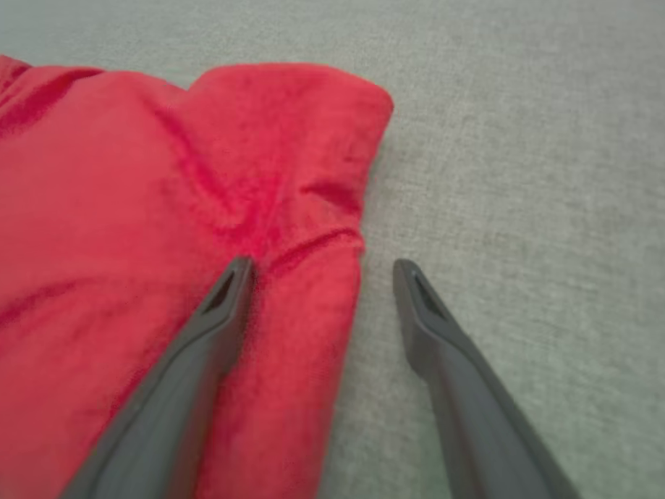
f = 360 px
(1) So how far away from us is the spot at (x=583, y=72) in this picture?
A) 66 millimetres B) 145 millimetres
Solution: B
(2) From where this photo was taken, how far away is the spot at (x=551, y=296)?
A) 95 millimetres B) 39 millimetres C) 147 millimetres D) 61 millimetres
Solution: A
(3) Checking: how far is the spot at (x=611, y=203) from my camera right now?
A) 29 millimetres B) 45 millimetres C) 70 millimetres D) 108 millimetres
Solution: D
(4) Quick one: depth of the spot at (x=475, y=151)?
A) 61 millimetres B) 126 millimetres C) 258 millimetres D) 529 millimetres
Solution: B
